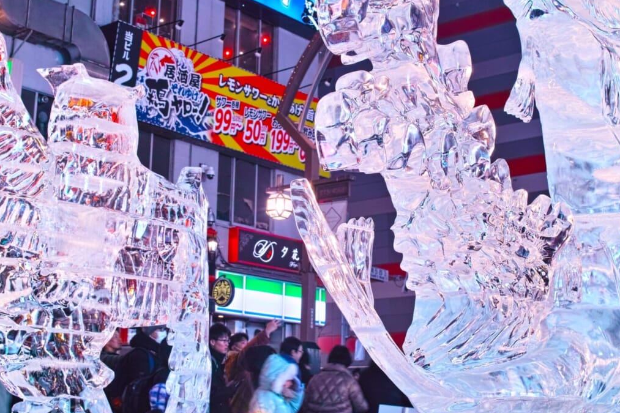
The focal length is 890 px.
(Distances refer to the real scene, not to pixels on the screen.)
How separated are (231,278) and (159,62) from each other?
3.55 metres

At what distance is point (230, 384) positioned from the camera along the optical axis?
6.79 meters

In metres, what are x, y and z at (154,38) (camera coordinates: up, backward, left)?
(2.17, -11.39, 2.01)

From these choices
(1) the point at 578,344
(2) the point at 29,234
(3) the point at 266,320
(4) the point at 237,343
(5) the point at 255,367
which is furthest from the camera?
(3) the point at 266,320

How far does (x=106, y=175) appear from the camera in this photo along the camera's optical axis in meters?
2.94

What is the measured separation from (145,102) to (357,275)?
9.85 metres

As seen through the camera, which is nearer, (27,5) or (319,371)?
(319,371)

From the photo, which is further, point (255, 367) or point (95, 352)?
point (255, 367)

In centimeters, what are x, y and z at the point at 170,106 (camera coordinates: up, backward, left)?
(131, -1162, 183)

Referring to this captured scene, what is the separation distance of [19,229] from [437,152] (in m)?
1.59

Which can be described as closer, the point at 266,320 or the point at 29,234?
the point at 29,234

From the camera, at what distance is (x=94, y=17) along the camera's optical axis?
11478 mm

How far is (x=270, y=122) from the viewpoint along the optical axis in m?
13.1

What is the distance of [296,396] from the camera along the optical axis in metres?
5.79

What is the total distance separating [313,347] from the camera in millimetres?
7879

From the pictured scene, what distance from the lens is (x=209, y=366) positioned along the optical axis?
3434 mm

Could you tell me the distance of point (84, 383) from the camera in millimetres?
2905

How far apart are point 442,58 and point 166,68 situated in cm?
1007

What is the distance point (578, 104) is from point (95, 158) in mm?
1632

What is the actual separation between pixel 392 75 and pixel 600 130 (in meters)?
0.57

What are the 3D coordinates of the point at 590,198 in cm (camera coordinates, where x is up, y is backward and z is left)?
(2, -195, -62)

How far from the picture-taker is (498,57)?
14108mm

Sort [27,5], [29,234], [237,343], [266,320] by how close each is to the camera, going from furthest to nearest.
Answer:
[266,320], [27,5], [237,343], [29,234]
